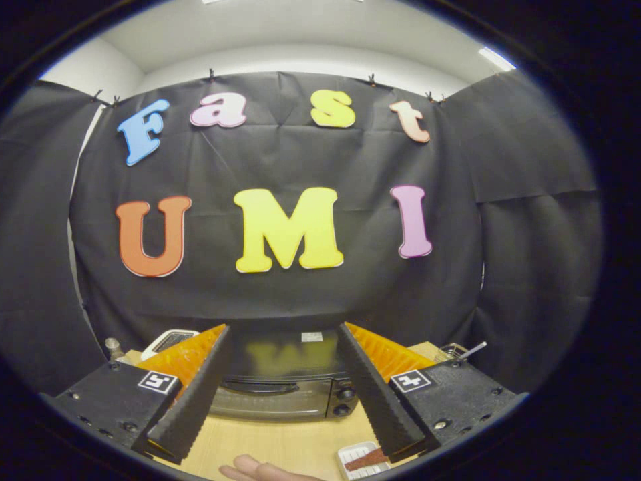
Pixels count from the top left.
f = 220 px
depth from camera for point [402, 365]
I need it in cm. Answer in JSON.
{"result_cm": 8.5}

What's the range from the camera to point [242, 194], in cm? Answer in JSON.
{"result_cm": 66.9}

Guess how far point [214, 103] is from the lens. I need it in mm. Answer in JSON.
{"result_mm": 642}

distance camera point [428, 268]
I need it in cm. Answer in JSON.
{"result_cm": 77.4}

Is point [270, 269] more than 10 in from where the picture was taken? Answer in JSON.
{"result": true}

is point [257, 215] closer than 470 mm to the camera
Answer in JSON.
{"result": false}

